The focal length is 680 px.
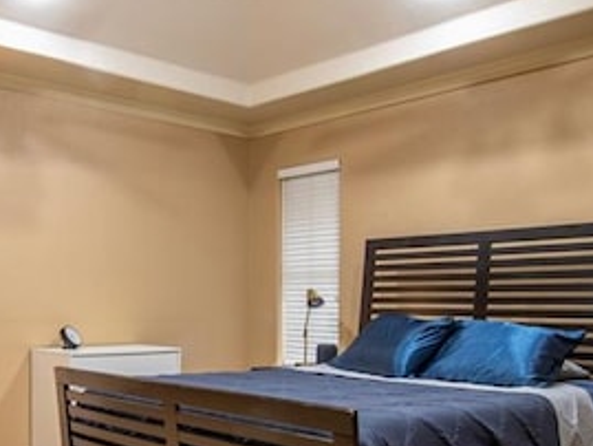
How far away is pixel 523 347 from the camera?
355 centimetres

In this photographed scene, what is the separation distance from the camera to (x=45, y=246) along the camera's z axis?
453 cm

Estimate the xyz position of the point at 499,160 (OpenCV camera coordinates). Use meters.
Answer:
(1.22, -0.36, 4.55)

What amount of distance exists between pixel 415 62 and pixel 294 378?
216 cm

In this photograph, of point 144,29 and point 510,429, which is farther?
point 144,29

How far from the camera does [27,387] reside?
14.2 ft

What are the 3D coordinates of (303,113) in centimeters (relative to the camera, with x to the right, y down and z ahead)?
(2, -83, 558)

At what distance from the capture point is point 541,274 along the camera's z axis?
13.8 feet

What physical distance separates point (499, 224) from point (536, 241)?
0.30 m

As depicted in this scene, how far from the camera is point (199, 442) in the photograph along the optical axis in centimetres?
238

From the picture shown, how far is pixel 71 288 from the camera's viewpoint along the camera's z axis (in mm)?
4642

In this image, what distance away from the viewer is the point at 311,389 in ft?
10.2

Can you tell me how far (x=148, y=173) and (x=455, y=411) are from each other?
11.0 ft

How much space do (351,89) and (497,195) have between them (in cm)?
125

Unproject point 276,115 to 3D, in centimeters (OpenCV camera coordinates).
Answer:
(-19, -84, 568)

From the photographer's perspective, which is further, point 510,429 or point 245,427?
point 510,429

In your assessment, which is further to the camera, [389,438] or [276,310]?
[276,310]

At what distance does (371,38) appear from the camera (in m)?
4.65

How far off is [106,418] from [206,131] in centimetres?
328

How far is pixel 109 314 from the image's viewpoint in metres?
4.86

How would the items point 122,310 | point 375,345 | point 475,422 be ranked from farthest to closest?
point 122,310
point 375,345
point 475,422

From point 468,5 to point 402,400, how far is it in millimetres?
2430

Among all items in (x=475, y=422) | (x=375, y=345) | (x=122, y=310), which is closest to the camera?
(x=475, y=422)
